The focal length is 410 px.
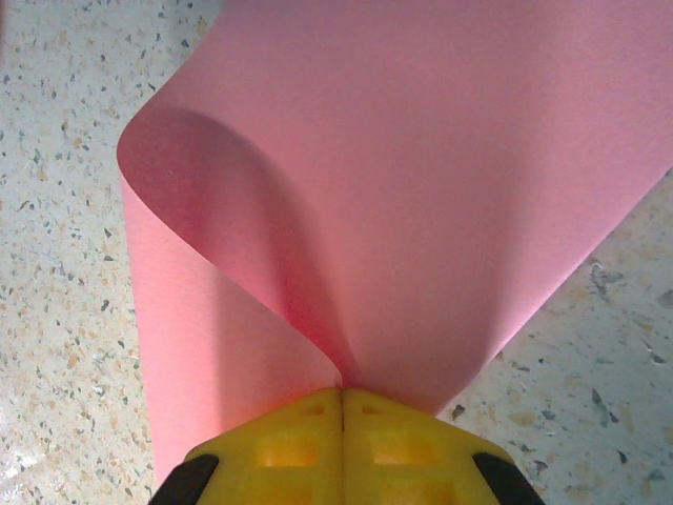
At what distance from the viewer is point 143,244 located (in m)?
0.115

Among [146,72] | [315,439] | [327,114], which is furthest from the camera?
[146,72]

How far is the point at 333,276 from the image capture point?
0.092 meters

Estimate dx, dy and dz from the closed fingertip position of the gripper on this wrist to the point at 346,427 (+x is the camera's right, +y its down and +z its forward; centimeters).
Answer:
(0.0, -0.5, -2.1)

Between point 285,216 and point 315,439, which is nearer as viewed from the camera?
point 315,439

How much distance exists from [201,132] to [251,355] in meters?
0.058

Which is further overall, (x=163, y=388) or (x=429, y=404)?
(x=163, y=388)

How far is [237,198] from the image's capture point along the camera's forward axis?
101 mm

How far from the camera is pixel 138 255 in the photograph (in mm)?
117

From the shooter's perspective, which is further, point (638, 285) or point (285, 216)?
point (285, 216)

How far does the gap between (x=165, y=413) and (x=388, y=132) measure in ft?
0.318

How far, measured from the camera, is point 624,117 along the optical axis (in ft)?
0.229

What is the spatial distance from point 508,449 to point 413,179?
0.189ft

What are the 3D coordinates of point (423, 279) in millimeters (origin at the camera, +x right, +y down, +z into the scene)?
(17, 5, 85)

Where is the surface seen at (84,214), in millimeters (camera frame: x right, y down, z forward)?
(-77, -13, 125)

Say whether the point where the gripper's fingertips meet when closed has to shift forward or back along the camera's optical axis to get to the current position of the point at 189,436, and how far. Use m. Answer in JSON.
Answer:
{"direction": "forward", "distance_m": 0.019}

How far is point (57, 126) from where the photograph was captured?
0.417 ft

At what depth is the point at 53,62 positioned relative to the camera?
0.414 ft

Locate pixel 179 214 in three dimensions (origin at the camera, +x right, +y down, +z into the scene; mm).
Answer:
(-42, -11, 109)

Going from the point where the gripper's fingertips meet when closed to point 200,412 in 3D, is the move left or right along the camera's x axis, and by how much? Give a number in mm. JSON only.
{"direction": "left", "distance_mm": 38}

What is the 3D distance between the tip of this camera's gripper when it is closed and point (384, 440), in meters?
0.023

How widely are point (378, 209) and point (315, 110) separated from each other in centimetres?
2.7

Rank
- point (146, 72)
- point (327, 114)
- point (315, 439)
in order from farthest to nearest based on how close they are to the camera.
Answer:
point (146, 72) → point (327, 114) → point (315, 439)

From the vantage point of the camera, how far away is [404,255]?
0.282ft

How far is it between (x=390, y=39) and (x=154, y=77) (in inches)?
2.63

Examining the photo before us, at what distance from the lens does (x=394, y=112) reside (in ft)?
0.279

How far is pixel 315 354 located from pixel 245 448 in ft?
0.108
